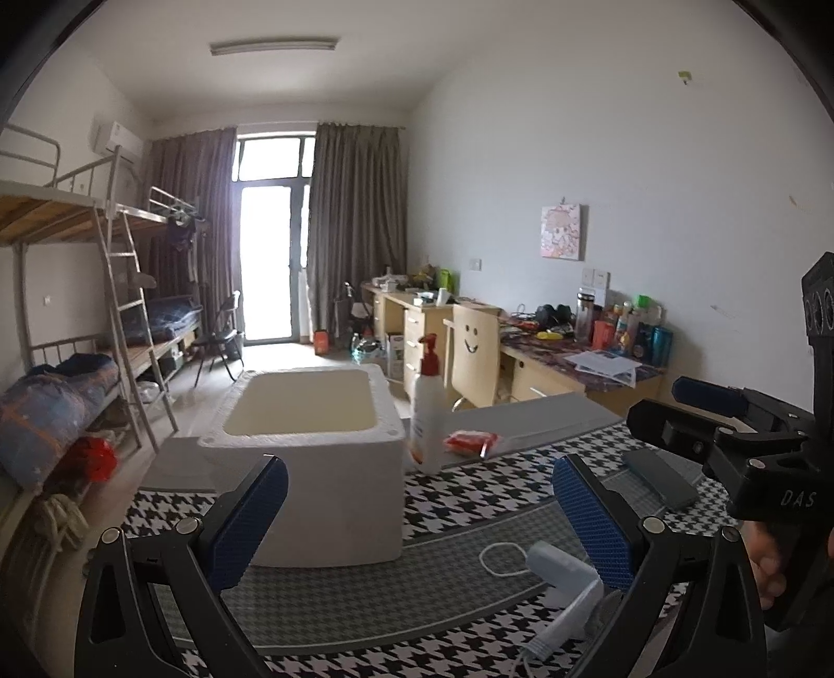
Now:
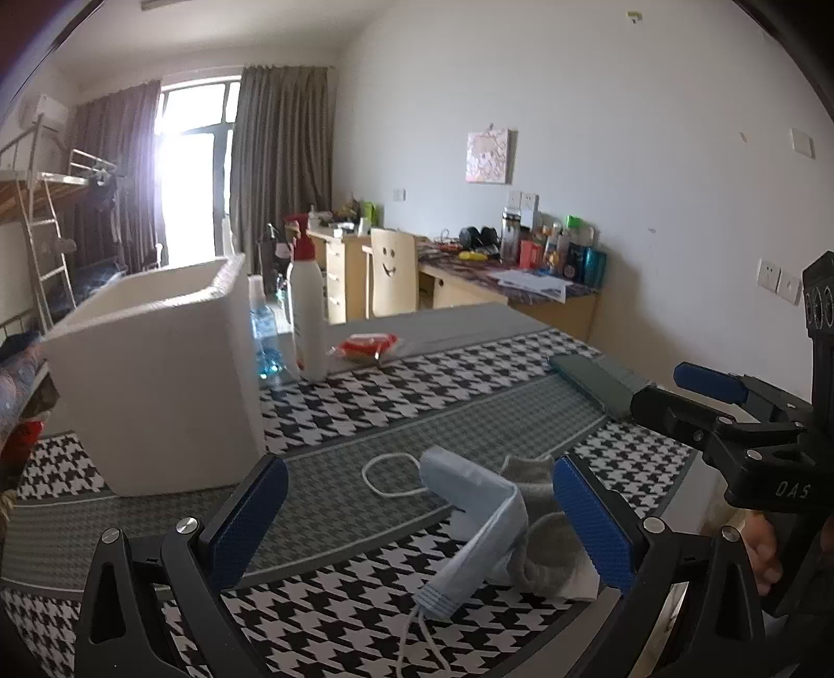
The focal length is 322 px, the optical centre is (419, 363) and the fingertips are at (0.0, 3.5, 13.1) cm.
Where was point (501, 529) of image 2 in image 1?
[587, 602]
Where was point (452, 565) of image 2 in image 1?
[553, 625]
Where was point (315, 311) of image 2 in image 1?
[438, 419]
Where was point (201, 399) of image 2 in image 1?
[367, 507]
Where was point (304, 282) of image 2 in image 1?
[430, 396]
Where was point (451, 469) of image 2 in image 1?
[552, 558]
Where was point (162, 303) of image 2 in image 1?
[343, 436]
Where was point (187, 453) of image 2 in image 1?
[339, 542]
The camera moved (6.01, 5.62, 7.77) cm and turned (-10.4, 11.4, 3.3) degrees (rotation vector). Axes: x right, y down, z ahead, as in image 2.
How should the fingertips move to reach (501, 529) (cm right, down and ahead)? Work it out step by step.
Match in image 1: (587, 602)
Lens distortion: too large to triangulate
Depth by eye ≈ 16.2 cm
Right of the camera ≈ 4.7 cm
Down from the camera ≈ 9.4 cm
Offset = (right, down, depth) − fingertips = (4.7, 9.4, 16.2) − (0.0, 3.5, 13.1) = (4.7, 5.9, 3.1) cm
Between the fingers? no
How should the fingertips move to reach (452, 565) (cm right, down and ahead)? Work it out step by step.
Match in image 1: (553, 625)
Lens distortion: too large to triangulate
Depth by eye ≈ 15.0 cm
Right of the camera ≈ 1.8 cm
Down from the camera ≈ 11.0 cm
Offset = (right, down, depth) − fingertips = (1.8, 11.0, 15.0) − (0.0, 3.5, 13.1) = (1.8, 7.5, 1.9) cm
Between the fingers? no
